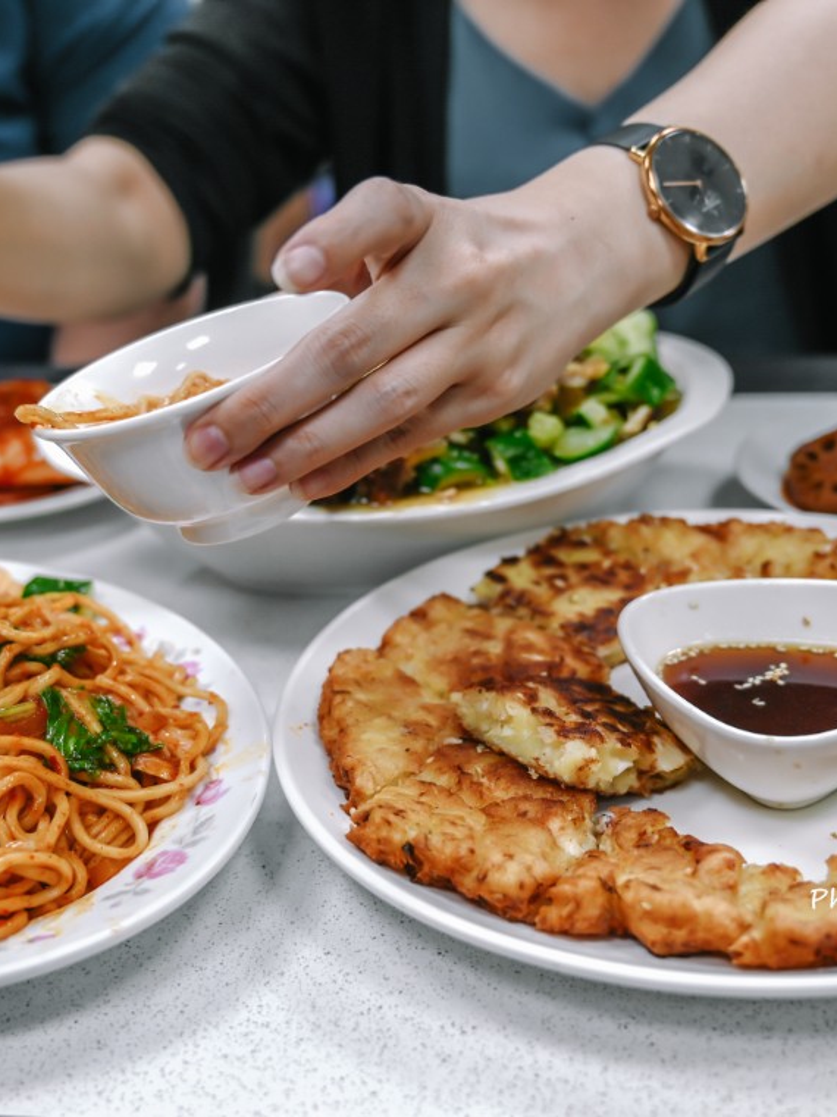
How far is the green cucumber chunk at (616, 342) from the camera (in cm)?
84.7
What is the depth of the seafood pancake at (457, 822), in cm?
57.8
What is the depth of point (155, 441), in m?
0.63
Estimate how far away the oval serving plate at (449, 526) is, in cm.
75.5
